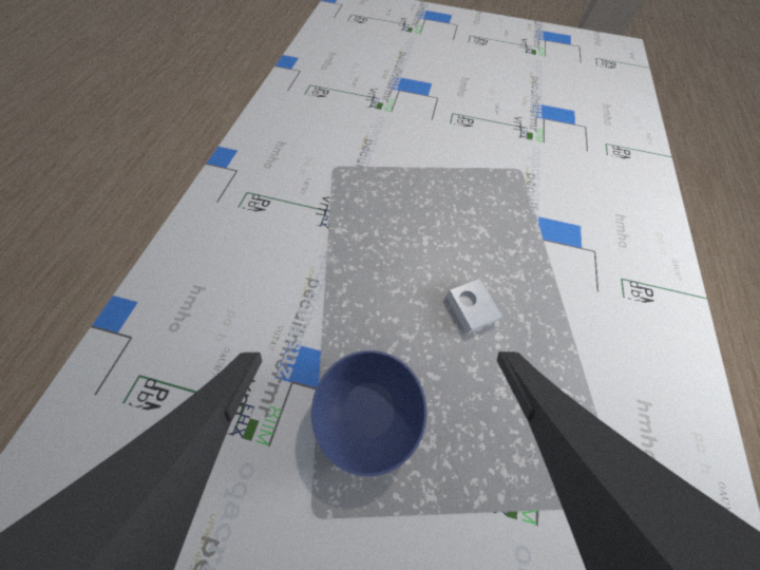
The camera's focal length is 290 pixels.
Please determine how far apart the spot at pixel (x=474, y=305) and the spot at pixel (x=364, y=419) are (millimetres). 227 millimetres
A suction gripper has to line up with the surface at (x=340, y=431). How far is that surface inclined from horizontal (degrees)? 43°
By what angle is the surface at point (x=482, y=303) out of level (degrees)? 0°
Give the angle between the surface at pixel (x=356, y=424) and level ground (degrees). 0°
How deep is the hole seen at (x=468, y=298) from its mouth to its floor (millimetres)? 11 millimetres
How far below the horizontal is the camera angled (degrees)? 65°
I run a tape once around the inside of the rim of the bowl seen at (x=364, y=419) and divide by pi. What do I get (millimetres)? 128 millimetres
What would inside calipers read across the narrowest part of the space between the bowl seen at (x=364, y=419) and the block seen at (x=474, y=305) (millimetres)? 118 millimetres
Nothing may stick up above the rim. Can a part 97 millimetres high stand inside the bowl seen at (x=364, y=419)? no
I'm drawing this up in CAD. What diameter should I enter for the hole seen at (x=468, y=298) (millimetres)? 27 millimetres
